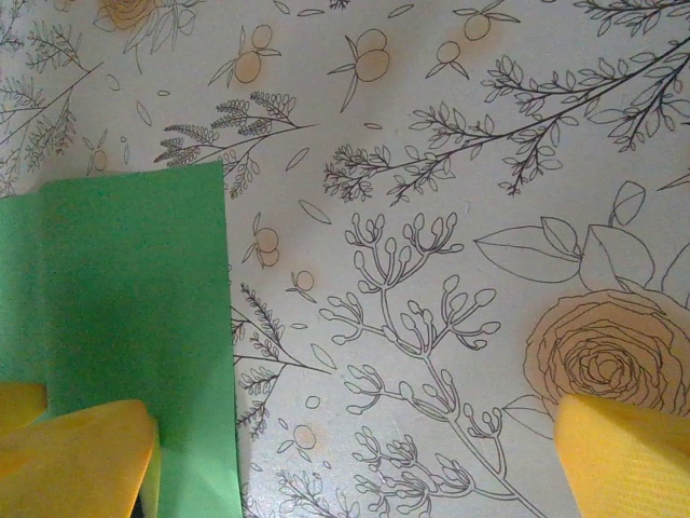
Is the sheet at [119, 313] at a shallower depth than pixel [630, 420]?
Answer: no
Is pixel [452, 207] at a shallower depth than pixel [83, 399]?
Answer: yes
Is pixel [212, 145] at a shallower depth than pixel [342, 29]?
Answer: no
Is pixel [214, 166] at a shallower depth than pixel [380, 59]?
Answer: no
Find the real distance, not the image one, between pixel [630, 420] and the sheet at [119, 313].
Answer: It comes to 18.9 centimeters.
